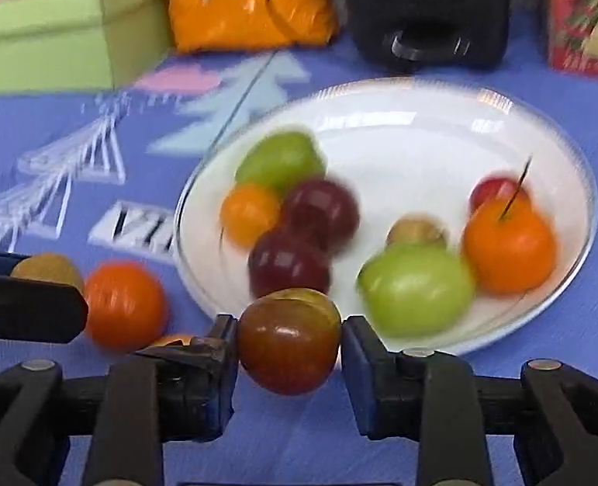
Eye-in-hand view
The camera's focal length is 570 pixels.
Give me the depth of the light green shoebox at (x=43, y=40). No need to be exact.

Close to 17 inches.

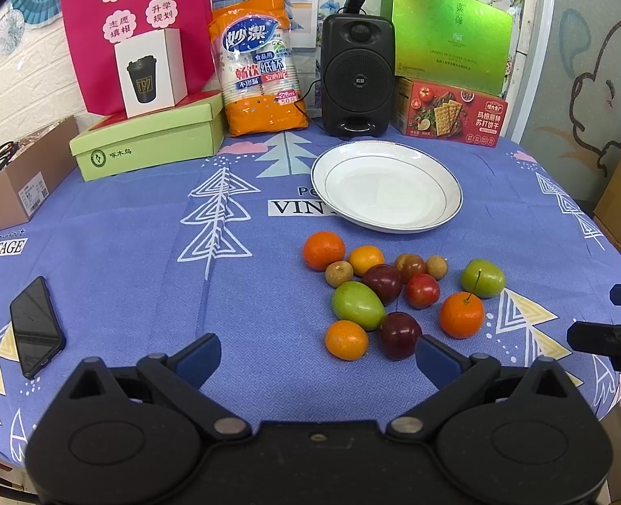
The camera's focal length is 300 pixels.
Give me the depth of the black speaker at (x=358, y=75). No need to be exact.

Close to 17 inches.

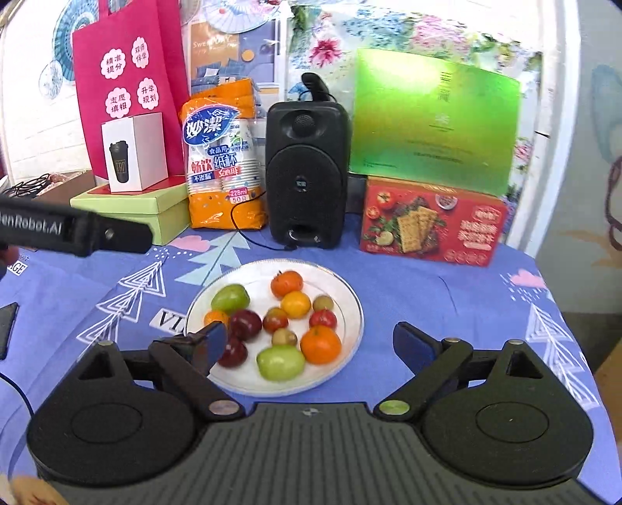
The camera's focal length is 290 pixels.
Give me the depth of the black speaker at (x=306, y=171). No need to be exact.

Close to 16 inches.

